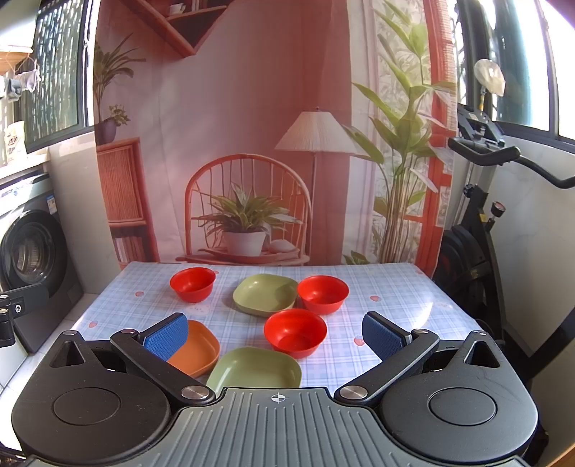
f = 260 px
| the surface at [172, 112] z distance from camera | 702 millimetres |
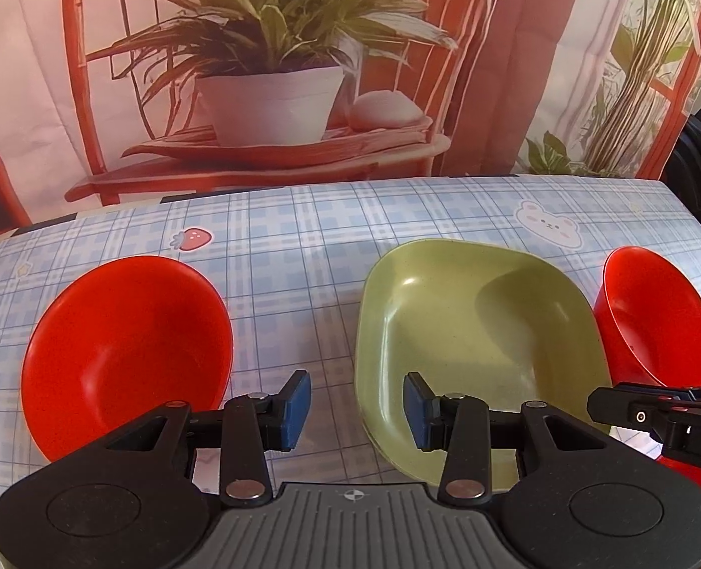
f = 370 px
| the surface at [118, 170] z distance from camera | 341 millimetres |
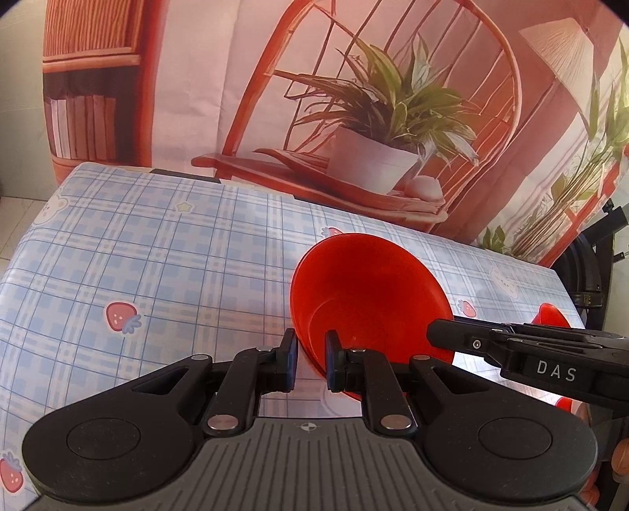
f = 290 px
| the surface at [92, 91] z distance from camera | 258 millimetres |
